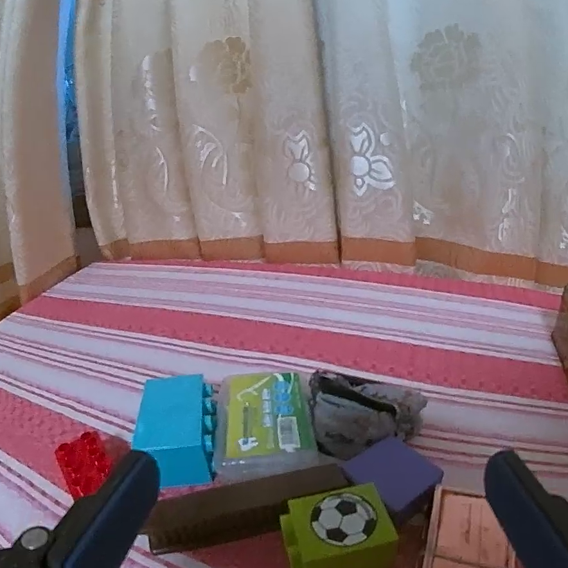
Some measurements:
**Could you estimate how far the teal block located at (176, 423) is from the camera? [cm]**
Close to 19.6cm.

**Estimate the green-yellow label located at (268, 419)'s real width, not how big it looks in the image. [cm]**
Probably around 4.4cm.

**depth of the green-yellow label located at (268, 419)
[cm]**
The green-yellow label located at (268, 419) sits about 20.7cm away.

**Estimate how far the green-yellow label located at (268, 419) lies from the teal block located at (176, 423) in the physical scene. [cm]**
5.0cm

